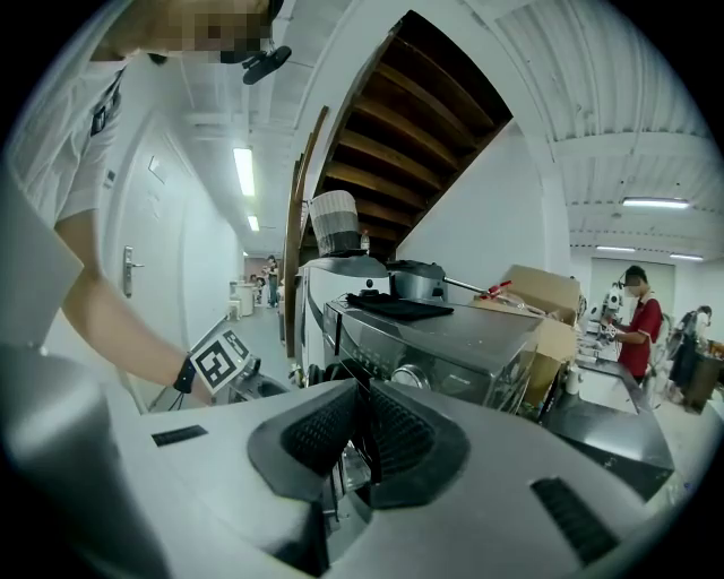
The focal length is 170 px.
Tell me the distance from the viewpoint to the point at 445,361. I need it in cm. 20.2cm
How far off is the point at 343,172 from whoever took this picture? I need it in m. 1.231m
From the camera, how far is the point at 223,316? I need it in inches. 109.6in
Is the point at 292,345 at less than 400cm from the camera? yes
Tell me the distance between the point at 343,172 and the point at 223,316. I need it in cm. 331.6cm
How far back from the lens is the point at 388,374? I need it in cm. 28.7cm
